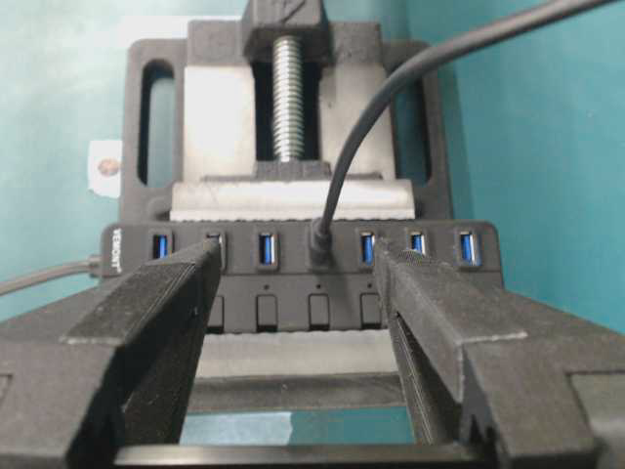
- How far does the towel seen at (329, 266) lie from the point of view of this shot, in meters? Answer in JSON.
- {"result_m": null}
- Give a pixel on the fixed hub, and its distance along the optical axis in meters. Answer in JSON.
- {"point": [294, 255], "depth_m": 0.255}
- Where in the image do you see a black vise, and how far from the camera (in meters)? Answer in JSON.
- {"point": [284, 98], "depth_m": 0.287}
